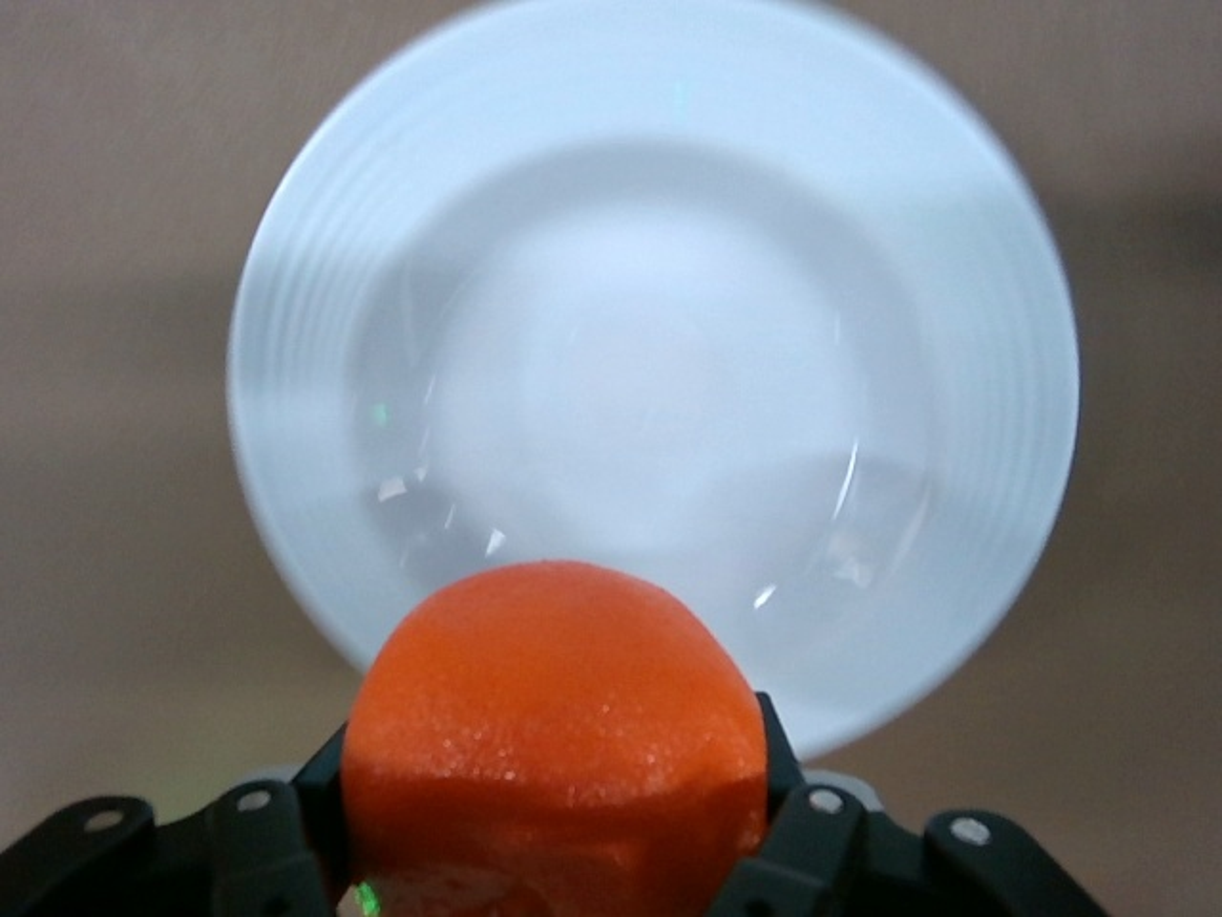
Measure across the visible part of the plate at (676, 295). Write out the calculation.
Physical span ≈ 20.9 cm
Opposite edges: (247, 267), (1073, 432)
Apparent span = √((1073 - 247)² + (432 - 267)²) = 842 px
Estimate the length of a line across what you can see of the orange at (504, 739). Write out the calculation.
Physical span ≈ 6.7 cm
Opposite edges: (346, 739), (762, 739)
Apparent span = 762 - 346 = 416 px
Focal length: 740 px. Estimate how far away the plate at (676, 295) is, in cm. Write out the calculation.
Distance from the camera = focal length × physical span / apparent span = 740 × 20.9 / 842 = 18.4 cm
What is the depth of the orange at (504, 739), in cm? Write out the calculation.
Distance from the camera = focal length × physical span / apparent span = 740 × 6.7 / 416 = 11.9 cm
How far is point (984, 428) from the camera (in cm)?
19.0
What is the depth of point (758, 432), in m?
0.21
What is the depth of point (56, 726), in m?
0.30
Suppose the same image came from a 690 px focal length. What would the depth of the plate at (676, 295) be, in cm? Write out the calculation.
Distance from the camera = focal length × physical span / apparent span = 690 × 20.9 / 842 = 17.1 cm
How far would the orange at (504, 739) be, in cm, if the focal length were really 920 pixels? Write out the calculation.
Distance from the camera = focal length × physical span / apparent span = 920 × 6.7 / 416 = 14.8 cm
